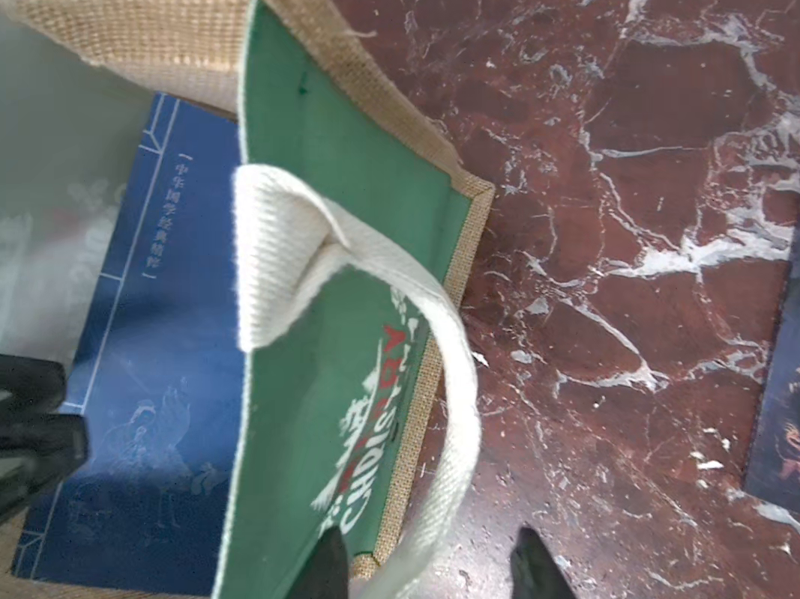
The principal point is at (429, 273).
Prompt: Position of the white handle w.r.t. the fingertips, camera axes x right, y up, z backward, in cm.
Response: (-3.0, 5.7, -2.6)

